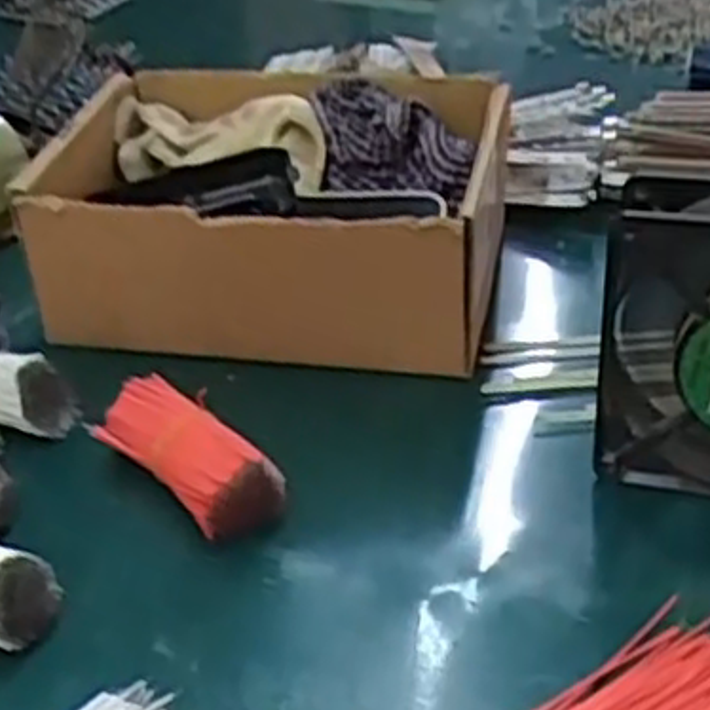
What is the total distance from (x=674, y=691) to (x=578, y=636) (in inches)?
1.67

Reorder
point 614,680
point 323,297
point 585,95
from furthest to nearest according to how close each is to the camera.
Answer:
point 585,95 → point 323,297 → point 614,680

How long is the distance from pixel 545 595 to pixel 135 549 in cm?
15.6

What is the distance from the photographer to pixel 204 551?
464 millimetres

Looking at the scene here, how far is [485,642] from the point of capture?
1.373ft

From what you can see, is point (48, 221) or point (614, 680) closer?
point (614, 680)

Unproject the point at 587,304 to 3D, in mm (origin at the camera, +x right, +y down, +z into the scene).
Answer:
(114, -24, 604)

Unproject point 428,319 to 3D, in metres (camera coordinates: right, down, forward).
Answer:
(0.032, -0.015, 0.540)

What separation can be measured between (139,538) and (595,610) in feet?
0.572

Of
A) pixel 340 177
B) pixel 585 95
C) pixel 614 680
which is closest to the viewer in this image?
pixel 614 680

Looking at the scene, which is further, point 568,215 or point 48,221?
point 568,215

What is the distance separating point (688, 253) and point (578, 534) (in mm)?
114

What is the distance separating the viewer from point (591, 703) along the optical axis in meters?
0.387

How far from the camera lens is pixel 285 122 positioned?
0.630 metres

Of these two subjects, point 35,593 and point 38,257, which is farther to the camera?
point 38,257

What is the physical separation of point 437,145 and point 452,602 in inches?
10.37

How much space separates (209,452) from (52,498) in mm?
73

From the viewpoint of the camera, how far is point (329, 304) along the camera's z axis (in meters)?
0.539

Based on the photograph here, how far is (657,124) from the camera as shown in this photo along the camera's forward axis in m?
0.797

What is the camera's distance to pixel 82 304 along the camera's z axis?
0.567 meters

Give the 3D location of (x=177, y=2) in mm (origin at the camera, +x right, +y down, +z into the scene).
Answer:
(-220, -436, 1517)

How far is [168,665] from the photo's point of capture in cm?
41.4

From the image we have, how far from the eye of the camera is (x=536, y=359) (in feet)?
1.845
